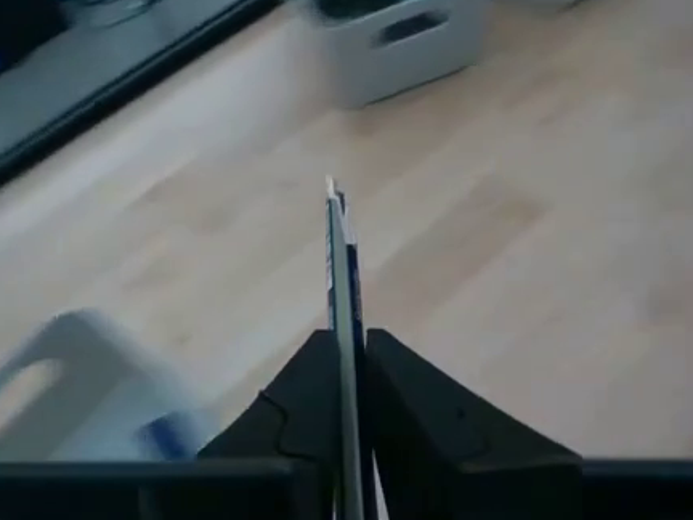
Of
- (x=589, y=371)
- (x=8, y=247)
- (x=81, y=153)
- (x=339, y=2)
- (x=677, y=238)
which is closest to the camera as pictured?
(x=589, y=371)

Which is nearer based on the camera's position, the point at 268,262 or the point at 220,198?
the point at 268,262

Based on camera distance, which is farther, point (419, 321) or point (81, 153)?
point (81, 153)

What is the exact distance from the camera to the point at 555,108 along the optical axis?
0.403m

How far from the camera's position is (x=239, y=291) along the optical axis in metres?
0.350

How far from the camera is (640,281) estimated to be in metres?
0.321

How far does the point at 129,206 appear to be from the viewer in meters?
0.405

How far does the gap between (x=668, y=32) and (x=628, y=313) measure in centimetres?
25.7

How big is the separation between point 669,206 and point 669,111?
0.280ft

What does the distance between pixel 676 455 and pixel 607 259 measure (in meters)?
0.116

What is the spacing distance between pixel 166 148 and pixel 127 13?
199.5cm

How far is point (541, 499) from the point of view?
0.138 ft

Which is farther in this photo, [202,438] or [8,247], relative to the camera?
[8,247]

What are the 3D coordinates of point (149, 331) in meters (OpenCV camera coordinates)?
(-0.133, 0.048, 0.341)

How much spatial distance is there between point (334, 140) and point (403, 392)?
1.169 feet

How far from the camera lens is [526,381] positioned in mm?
297

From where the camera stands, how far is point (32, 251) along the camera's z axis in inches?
15.46

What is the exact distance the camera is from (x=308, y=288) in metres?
0.345

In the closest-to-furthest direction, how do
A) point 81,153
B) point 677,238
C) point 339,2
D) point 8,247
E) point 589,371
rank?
1. point 589,371
2. point 677,238
3. point 8,247
4. point 81,153
5. point 339,2

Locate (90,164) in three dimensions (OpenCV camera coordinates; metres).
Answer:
(-0.224, -0.084, 0.436)

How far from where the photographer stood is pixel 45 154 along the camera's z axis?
1.479 feet

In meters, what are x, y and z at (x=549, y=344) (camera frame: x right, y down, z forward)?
(0.116, 0.048, 0.307)
